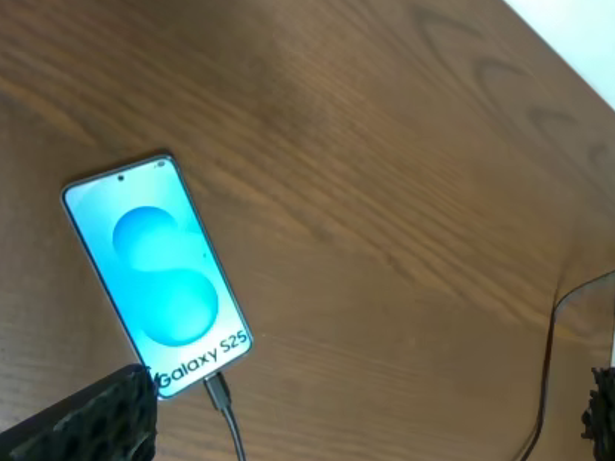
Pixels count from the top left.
Q: Judge whether the point at (225,436) lies more than 10 cm away from the camera.
A: yes
Q: What depth does the camera see the point at (328,162) at?
A: 40.0 cm
Q: For this image, determine the depth of the point at (97,40).
A: 32.0 cm
Q: How far apart are the point at (225,436) and the point at (513,57) in real space, point to point?
A: 49.3 cm
